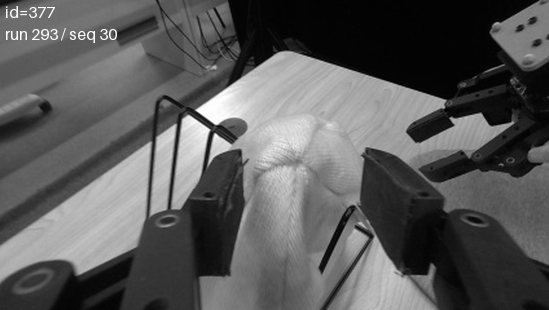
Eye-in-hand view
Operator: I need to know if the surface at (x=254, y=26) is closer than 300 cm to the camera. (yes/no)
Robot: Yes.
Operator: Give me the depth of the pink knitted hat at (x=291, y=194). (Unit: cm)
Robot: 11 cm.
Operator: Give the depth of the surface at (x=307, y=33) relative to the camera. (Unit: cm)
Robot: 154 cm.
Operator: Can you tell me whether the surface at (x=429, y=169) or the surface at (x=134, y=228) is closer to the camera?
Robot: The surface at (x=429, y=169).
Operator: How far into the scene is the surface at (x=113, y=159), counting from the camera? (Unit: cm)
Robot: 124 cm.
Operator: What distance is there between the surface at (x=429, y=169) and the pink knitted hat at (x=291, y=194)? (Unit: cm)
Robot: 19 cm.
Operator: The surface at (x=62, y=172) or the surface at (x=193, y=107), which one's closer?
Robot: The surface at (x=62, y=172).
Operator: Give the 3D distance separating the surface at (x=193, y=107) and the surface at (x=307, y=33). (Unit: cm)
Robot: 74 cm.
